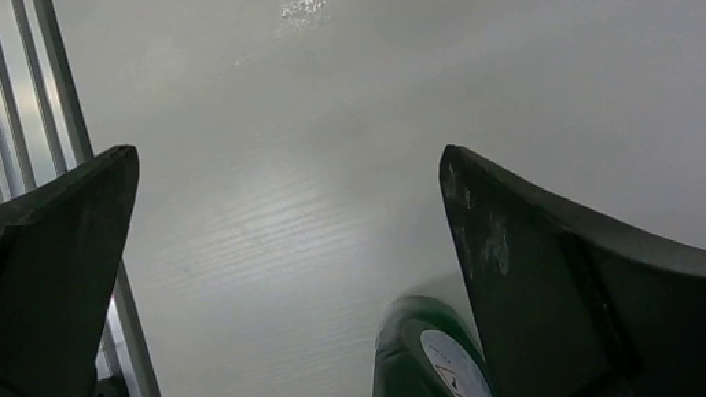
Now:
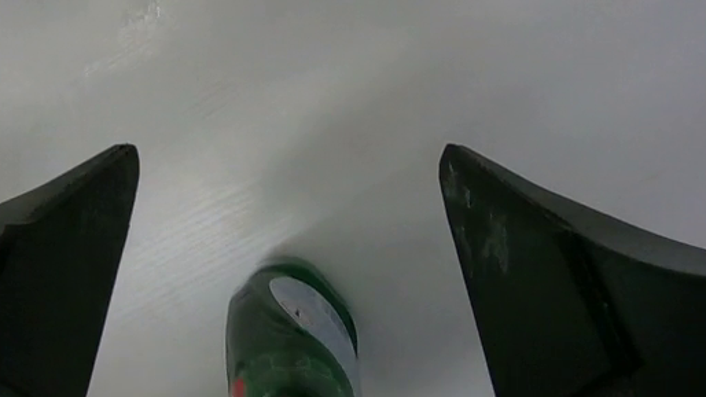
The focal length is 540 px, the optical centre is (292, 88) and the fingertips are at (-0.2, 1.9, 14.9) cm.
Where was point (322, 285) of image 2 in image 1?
[470, 343]
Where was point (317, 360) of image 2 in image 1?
out of view
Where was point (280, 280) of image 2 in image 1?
[431, 334]
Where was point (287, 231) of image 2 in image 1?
[429, 270]
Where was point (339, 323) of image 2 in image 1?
[489, 395]
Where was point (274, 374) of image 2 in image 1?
out of view
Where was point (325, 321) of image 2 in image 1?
[479, 394]
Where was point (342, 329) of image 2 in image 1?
out of view
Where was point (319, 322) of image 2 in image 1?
[474, 395]
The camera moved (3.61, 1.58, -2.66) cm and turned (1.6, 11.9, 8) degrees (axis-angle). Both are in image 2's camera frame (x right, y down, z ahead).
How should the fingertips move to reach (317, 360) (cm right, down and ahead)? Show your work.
In image 1: out of view, so can't triangulate
Depth by eye: about 22.6 cm
Right of the camera = (x - centre x) * depth / focal length = (317 - 292) * 22.6 / 540 = 1.0 cm
Down from the camera = (y - centre y) * depth / focal length = (360 - 88) * 22.6 / 540 = 11.4 cm
From the fingertips = (right, down, depth) - fingertips = (1.0, 11.4, 22.6) - (-0.2, 1.9, 14.9) = (1.2, 9.5, 7.7) cm
Between the fingers? no
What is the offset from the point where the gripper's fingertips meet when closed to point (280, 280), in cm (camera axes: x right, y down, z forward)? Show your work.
In image 1: (431, 334)
Lens distortion: small
Corrected for the turn = (431, 334) rotated by (-1.6, -11.9, -8) degrees = (350, 329)
Shift in x = 350 - 280 = 70 px
Pixels from centre = 350 - 292 = 58 px
Depth = (focal length * move right - pixels from centre * move ahead) / shift = (540 * 3.61 - 58 * (-2.66)) / 70 = (1949.4 - (-154.28)) / 70 = 2103.68 / 70 = 30.1 cm
Right of the camera = (x - centre x) * depth / focal length = (280 - 292) * 30.1 / 540 = -0.7 cm
Down from the camera = (y - centre y) * depth / focal length = (280 - 88) * 30.1 / 540 = 10.7 cm
From the fingertips = (right, down, depth) - fingertips = (-0.7, 10.7, 30.1) - (-0.2, 1.9, 14.9) = (-0.5, 8.8, 15.2) cm
Between the fingers? no
